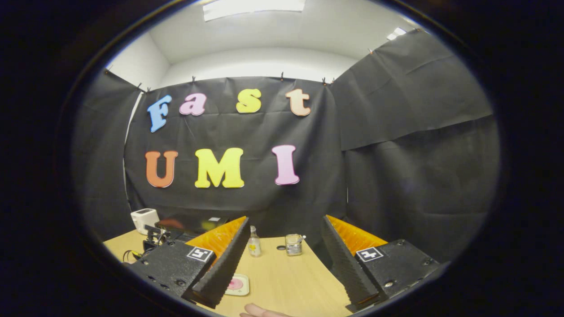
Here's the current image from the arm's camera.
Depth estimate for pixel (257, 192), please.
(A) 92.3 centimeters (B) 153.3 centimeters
(A) 92.3 centimeters
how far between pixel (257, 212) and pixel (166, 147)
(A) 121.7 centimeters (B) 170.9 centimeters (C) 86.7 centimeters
(C) 86.7 centimeters
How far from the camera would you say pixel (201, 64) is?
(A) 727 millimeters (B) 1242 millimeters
(B) 1242 millimeters
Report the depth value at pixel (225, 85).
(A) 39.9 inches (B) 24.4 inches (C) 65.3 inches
(A) 39.9 inches
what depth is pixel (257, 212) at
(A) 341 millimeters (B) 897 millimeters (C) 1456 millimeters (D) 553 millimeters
(B) 897 millimeters
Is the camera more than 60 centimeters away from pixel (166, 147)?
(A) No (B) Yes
(B) Yes
